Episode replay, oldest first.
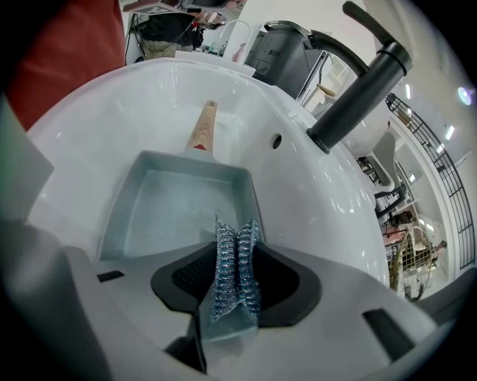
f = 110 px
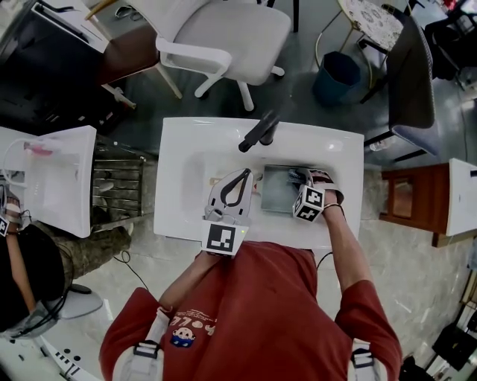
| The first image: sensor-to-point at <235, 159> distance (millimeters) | 214 |
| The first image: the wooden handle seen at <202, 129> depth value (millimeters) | 162 |
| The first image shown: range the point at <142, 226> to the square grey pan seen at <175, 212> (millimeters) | 44 |
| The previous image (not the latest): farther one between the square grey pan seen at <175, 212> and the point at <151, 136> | point at <151, 136> |
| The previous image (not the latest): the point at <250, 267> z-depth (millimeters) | 86 |
